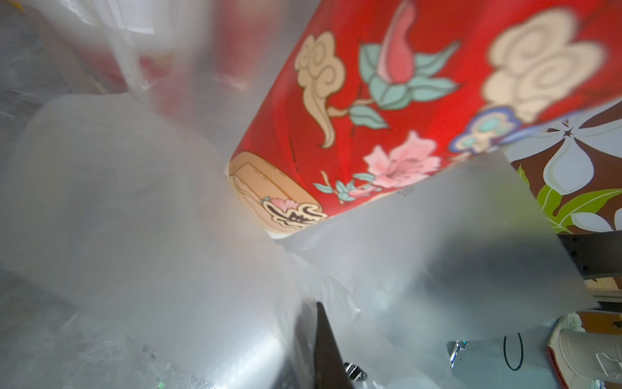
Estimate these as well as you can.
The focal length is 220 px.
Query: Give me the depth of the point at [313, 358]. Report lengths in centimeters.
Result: about 6.7 cm
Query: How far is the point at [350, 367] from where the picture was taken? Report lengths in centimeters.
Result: about 26.4 cm
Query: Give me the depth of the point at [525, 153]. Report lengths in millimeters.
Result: about 551 mm
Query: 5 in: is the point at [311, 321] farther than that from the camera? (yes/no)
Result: no
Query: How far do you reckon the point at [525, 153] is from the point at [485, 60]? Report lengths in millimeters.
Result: about 718 mm
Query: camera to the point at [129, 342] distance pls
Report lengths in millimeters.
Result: about 205 mm
